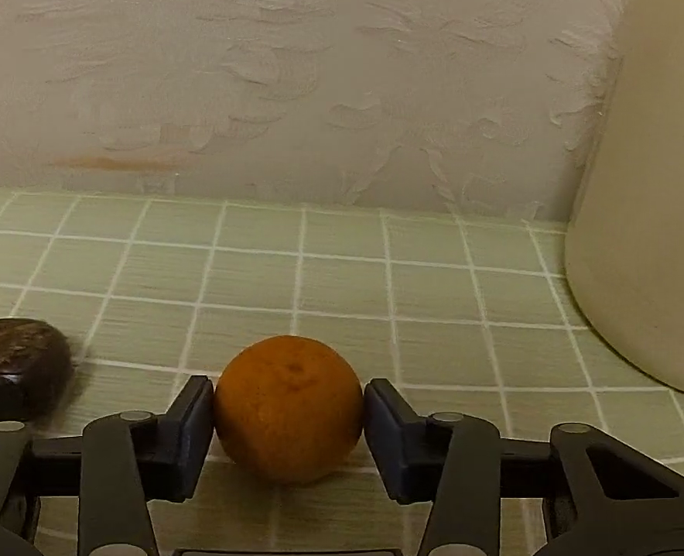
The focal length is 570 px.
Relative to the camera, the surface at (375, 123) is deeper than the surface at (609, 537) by two hundred twenty-one millimetres.
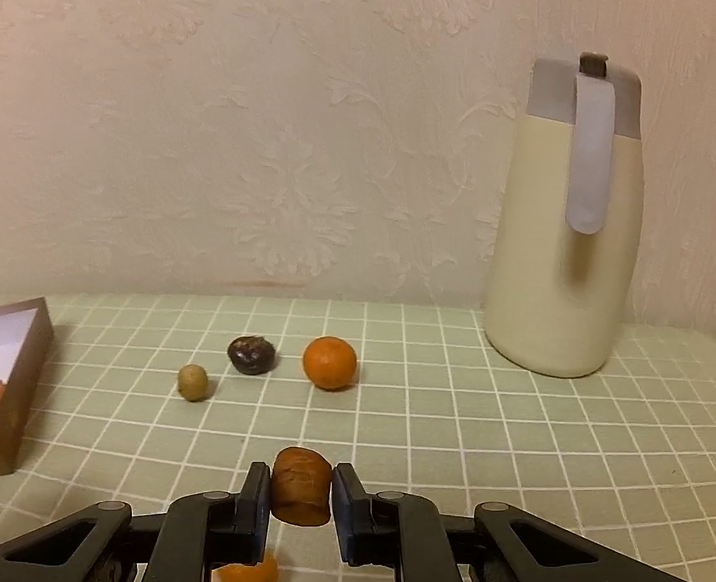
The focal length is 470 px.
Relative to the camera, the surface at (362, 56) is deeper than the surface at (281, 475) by three hundred eight millimetres.
